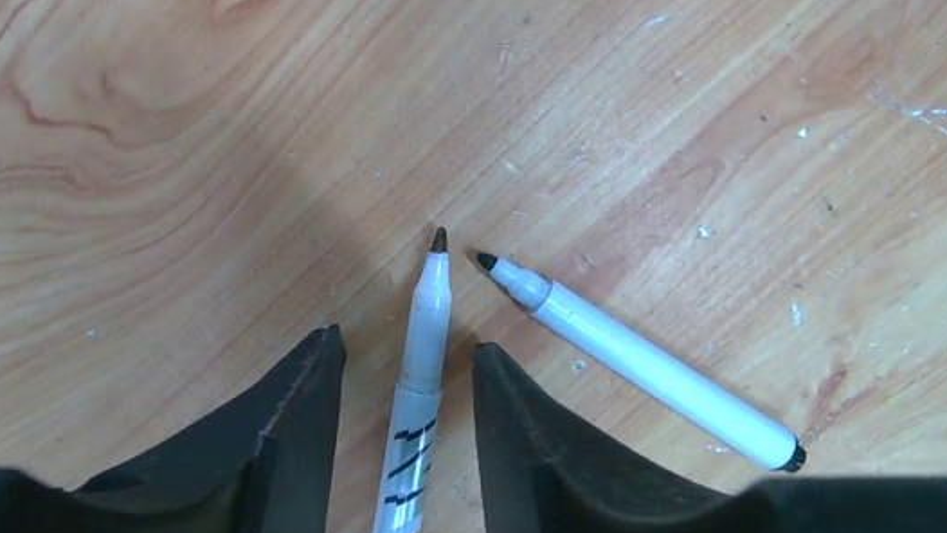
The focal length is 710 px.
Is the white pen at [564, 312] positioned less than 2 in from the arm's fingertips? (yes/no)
Yes.
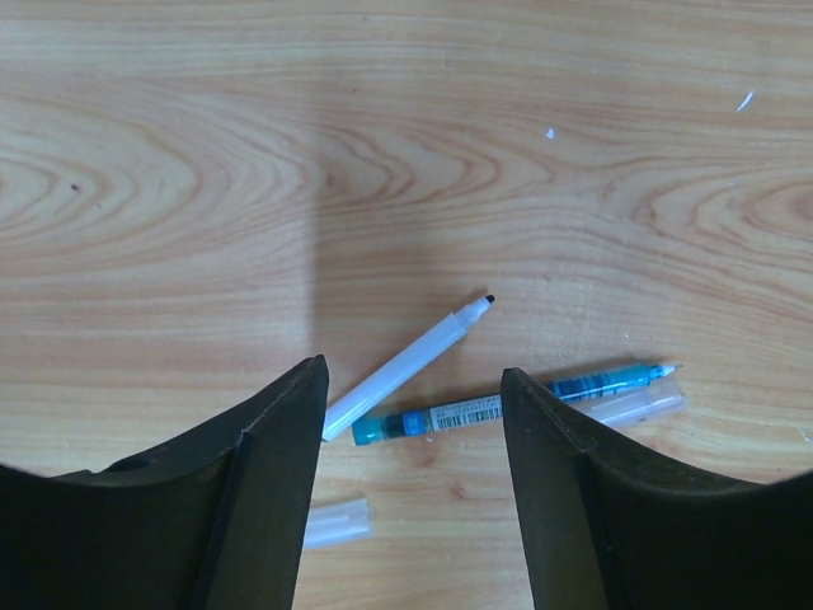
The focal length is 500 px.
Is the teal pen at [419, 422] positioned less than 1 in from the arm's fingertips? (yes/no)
No.
